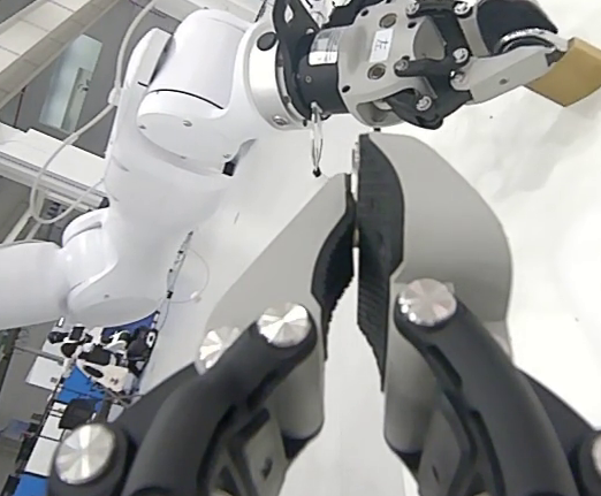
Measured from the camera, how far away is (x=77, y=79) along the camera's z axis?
5680 millimetres

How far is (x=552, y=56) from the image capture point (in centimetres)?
28.1

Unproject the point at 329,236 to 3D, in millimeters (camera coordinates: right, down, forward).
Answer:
(6, -2, 105)

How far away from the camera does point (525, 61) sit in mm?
283

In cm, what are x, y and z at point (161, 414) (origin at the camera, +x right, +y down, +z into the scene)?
(-1.9, 2.2, 7.8)

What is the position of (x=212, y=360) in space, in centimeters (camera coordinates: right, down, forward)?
(-1.3, 1.7, 8.5)

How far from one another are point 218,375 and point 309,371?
1.4cm

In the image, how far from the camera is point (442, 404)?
0.270 ft

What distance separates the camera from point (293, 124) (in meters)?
0.378

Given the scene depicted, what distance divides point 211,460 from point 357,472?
1.244 feet

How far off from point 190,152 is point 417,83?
0.633 ft

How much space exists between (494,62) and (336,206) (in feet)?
0.741

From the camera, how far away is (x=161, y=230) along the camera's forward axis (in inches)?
19.38

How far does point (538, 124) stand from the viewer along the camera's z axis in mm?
343

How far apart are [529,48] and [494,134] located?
4.57 inches

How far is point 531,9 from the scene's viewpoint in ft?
0.921

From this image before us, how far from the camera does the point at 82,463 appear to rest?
0.244 ft
